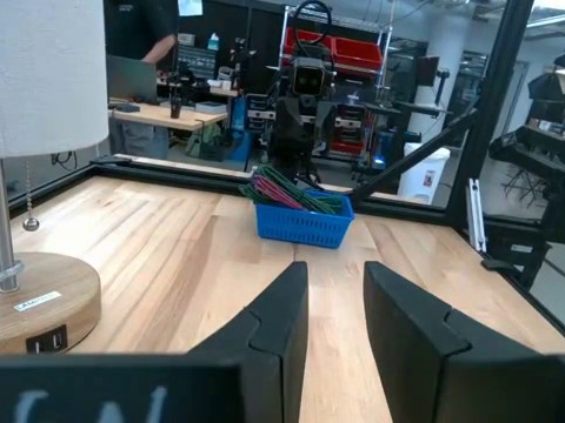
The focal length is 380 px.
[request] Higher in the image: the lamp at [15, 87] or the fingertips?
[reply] The lamp at [15, 87].
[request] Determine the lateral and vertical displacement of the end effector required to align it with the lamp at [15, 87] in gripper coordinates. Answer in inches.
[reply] Left: 7.1 in and up: 2.0 in.
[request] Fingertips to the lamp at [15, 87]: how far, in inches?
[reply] ~9.1 in.
